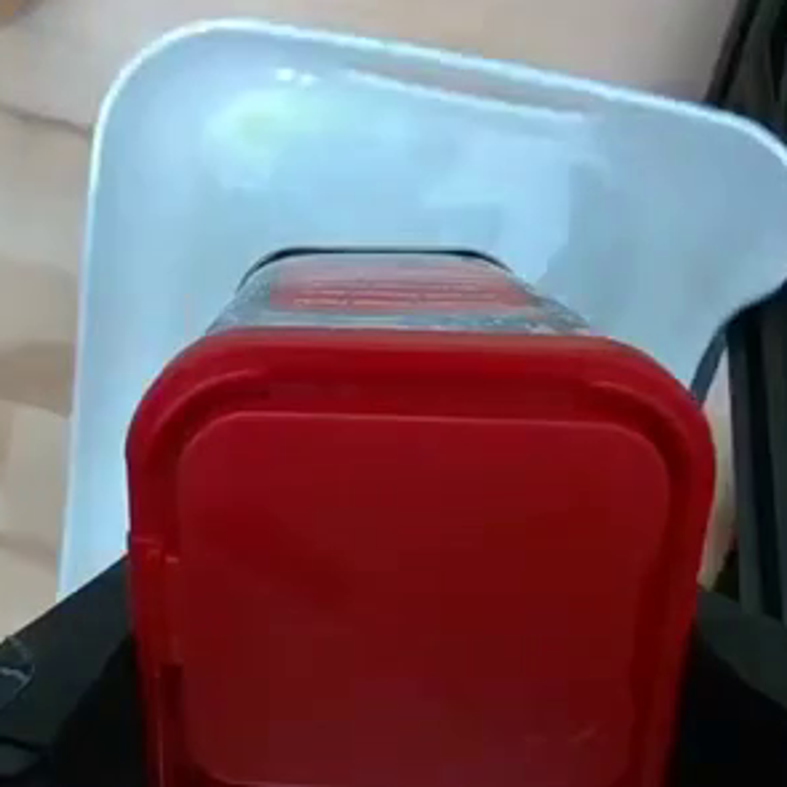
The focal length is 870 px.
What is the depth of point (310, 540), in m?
0.069
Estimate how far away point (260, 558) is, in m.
0.070
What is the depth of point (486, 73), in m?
0.164
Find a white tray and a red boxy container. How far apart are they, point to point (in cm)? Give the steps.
White tray: at (598, 217), depth ≈ 18.7 cm
Red boxy container: at (422, 484), depth ≈ 6.8 cm
Difference in the image plane ≈ 7.3 cm
Depth difference = 18.7 − 6.8 = 11.9 cm
Total distance = √(difference in the image plane² + depth difference²) = √(7.3² + 11.9²) = 14.0 cm
